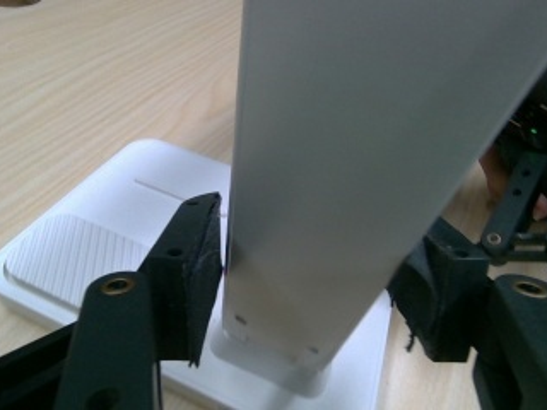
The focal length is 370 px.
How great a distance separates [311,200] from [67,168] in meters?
0.201

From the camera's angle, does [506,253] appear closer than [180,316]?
No

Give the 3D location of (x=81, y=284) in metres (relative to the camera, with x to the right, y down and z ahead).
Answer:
(-0.084, 0.035, 0.161)

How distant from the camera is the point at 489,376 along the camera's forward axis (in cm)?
6.8

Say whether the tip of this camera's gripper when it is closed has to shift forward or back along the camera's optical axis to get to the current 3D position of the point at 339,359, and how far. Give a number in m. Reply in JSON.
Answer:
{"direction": "forward", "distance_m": 0.041}

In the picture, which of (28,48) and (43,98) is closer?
(43,98)

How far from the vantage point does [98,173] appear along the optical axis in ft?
0.678

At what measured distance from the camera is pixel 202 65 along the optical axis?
1.069 ft

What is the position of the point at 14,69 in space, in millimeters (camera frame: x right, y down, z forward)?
(-203, -106, 286)

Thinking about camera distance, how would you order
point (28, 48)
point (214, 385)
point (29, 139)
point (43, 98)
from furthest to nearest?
point (28, 48), point (43, 98), point (29, 139), point (214, 385)

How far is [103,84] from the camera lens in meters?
0.288

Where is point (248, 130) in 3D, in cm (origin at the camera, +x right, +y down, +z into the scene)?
(-0.5, -1.4, 6.8)

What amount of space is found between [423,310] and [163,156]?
18.0 cm

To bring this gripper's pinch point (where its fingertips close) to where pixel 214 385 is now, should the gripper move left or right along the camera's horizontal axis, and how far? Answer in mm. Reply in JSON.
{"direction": "left", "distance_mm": 30}

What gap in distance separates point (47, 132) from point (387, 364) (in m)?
0.246

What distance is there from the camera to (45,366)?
0.064 m

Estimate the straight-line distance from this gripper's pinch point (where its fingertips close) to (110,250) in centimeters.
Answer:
10.6

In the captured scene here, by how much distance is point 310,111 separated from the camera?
6.1 centimetres

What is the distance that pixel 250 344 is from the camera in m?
0.134

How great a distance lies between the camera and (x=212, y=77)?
315mm

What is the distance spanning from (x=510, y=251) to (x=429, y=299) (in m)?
0.102

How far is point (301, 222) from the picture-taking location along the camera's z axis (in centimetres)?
7.8

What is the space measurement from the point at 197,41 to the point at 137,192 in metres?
0.216

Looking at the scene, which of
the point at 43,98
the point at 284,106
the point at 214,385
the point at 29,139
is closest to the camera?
the point at 284,106

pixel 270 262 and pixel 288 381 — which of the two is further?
pixel 288 381

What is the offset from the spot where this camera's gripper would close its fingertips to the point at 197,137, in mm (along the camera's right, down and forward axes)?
(-62, -55, 145)

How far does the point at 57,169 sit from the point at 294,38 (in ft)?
0.700
